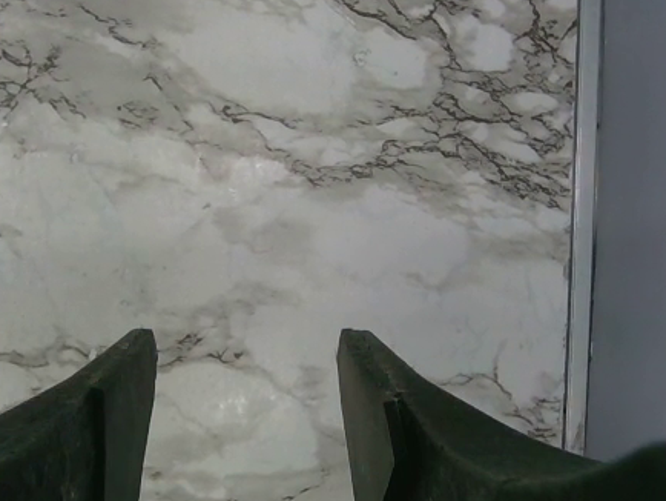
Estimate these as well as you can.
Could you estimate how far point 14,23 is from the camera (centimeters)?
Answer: 22.5
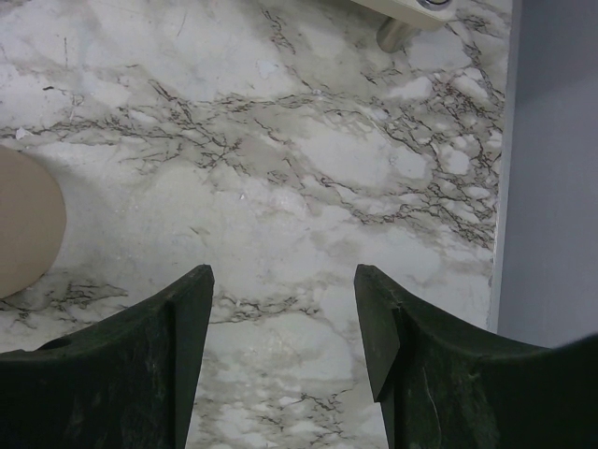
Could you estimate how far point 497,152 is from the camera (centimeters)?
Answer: 32.1
